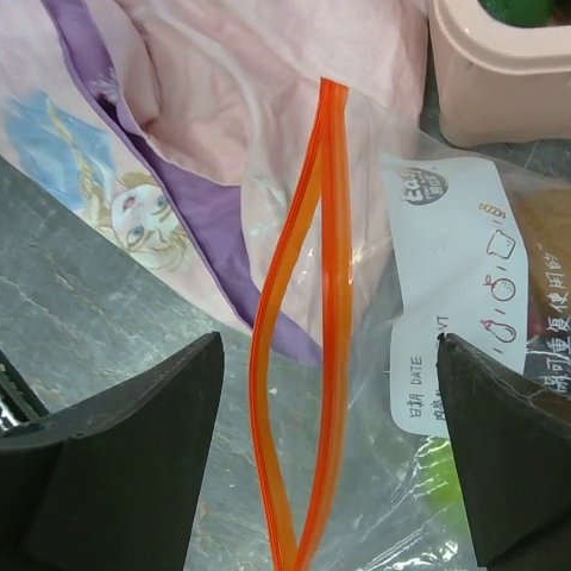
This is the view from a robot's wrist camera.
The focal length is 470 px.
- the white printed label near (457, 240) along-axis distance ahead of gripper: 5 centimetres
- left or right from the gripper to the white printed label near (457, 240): right
